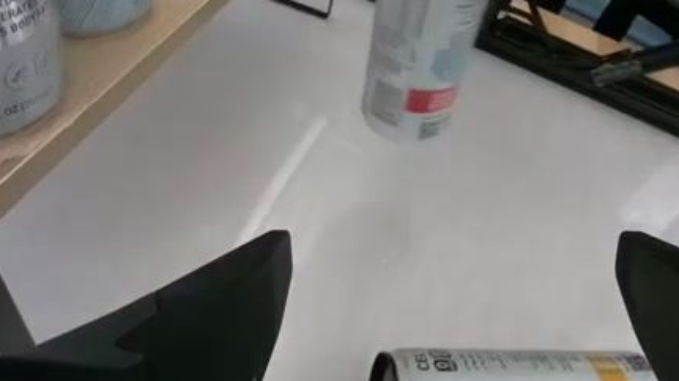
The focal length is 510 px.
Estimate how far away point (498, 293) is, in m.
0.35
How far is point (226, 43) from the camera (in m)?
0.44
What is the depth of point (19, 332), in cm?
18.0
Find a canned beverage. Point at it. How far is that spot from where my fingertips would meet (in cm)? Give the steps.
Where the fingertips would meet: at (452, 250), depth ~ 11.0 cm
Canned beverage: at (429, 2), depth ~ 24.5 cm
Ahead = object depth - fingertip depth = 24.5 - 11.0 = 13.5 cm
Right of the fingertips ~ 0.2 cm
Down from the fingertips ~ -9.5 cm
Straight-line distance = sqrt(ahead**2 + right**2 + down**2) = sqrt(13.5**2 + 0.2**2 + (-9.5)**2) = 16.5 cm
